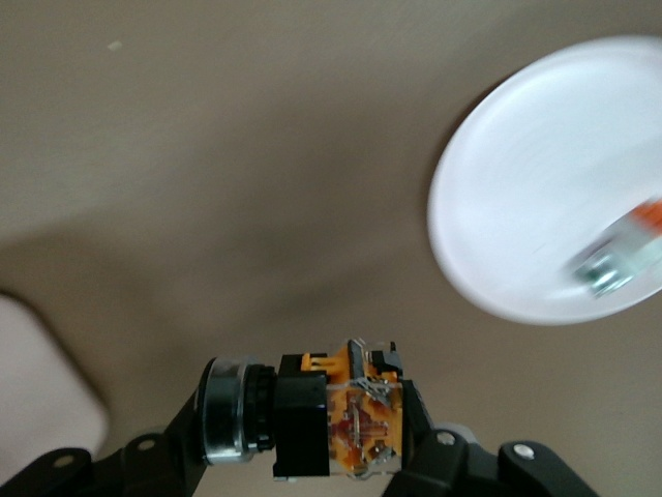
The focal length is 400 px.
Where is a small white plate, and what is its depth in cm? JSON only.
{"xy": [557, 154], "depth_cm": 26.6}
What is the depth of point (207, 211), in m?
0.309
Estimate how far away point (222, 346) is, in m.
0.365
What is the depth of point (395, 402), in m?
0.134
